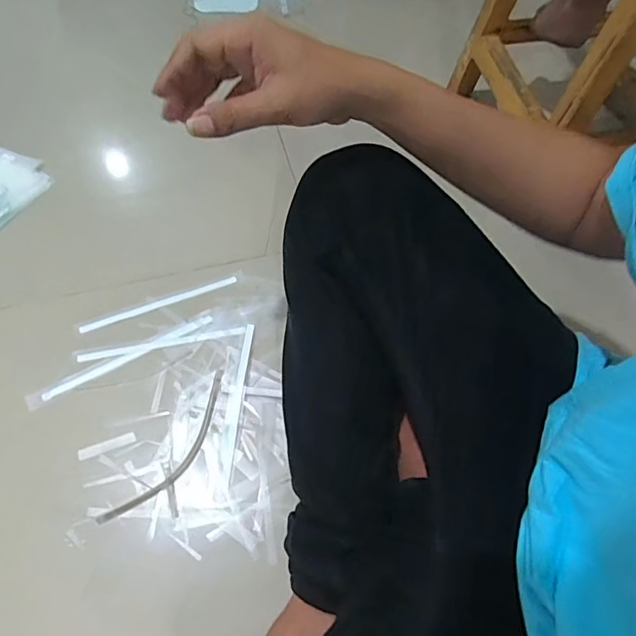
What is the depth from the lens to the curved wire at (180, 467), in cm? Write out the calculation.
Edges: (222, 372), (97, 523)
Physical size across the view ≈ 24.2 cm
Size in pixels = √((222 − 97)² + (523 − 372)²) = 196 px
Focal length ≈ 490 px
Distance = focal length × physical size ÷ size in pixels = 490 × 24.2 ÷ 196 = 60.5 cm
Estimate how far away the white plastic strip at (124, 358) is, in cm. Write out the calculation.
Edges: (25, 404), (209, 315)
Physical size across the view ≈ 27.3 cm
Size in pixels = √((209 − 25)² + (404 − 315)²) = 204 px
Distance = focal length × physical size ÷ size in pixels = 490 × 27.3 ÷ 204 = 65.6 cm
